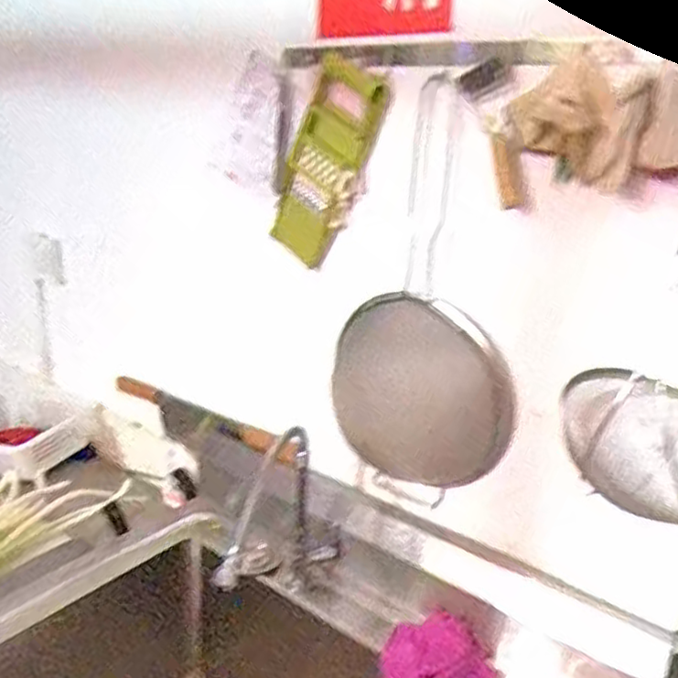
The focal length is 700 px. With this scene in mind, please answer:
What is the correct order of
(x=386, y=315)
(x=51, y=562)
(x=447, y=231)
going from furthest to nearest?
(x=51, y=562)
(x=386, y=315)
(x=447, y=231)

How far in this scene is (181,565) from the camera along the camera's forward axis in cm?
110.5

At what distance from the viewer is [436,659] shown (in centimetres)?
87.2

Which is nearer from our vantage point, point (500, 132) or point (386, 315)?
point (500, 132)

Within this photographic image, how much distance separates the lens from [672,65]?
0.634 metres

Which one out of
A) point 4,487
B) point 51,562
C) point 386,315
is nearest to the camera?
point 386,315

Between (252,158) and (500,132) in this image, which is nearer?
(500,132)

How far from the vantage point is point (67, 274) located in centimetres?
136.2

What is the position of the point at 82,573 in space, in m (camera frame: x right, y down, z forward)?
(-0.374, 0.342, 1.027)

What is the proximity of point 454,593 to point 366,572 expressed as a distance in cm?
13.5

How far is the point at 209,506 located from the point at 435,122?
28.63 inches

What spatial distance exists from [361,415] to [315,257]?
232 millimetres

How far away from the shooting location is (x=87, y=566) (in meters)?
1.036

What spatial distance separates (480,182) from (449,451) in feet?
1.138

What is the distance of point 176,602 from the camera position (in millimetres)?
1117

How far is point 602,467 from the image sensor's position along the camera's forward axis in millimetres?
706

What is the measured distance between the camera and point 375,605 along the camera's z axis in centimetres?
101.3

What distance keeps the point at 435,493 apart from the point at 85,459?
758 mm

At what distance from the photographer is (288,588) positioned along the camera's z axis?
1.033 m

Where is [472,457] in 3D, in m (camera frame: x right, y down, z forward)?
(0.171, 0.153, 0.902)

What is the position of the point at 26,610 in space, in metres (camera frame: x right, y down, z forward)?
(-0.427, 0.371, 0.960)

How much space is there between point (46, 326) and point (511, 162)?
1081 millimetres

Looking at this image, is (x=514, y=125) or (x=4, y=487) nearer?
(x=514, y=125)
